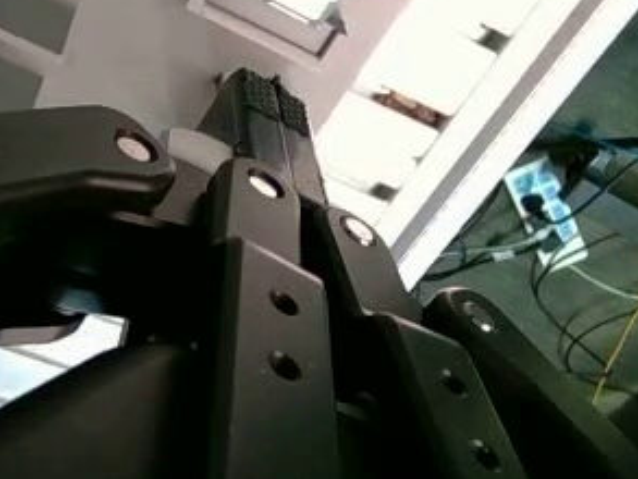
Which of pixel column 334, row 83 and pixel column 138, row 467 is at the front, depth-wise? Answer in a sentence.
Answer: Of the two, pixel column 334, row 83 and pixel column 138, row 467, the one nearest the camera is pixel column 138, row 467.
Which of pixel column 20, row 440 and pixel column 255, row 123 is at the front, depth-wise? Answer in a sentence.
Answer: Of the two, pixel column 20, row 440 and pixel column 255, row 123, the one nearest the camera is pixel column 20, row 440.
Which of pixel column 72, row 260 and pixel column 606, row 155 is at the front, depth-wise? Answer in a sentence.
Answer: Of the two, pixel column 72, row 260 and pixel column 606, row 155, the one nearest the camera is pixel column 72, row 260.
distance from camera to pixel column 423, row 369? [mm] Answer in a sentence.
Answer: Pixel column 423, row 369 lies at roughly 99 mm from the camera.
